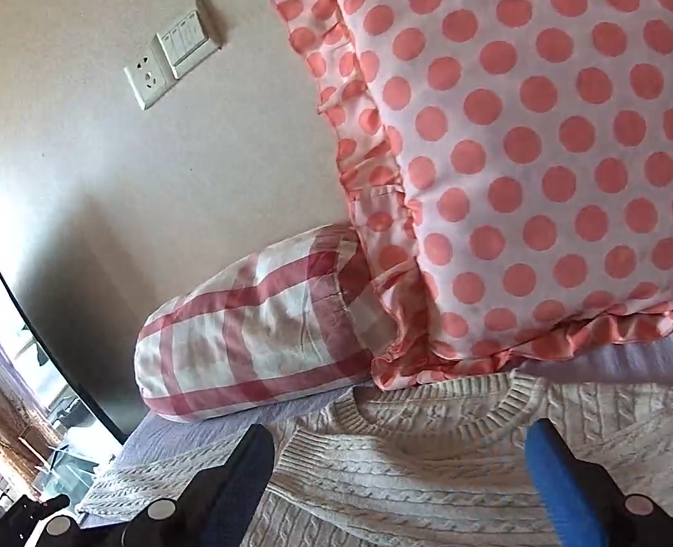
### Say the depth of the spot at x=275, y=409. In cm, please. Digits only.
46.7

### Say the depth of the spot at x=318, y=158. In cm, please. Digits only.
46.4

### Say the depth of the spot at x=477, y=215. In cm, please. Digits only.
30.1

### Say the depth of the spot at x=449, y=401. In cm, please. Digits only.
33.7

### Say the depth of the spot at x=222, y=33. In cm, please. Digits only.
41.8

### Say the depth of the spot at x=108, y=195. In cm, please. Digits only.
63.7

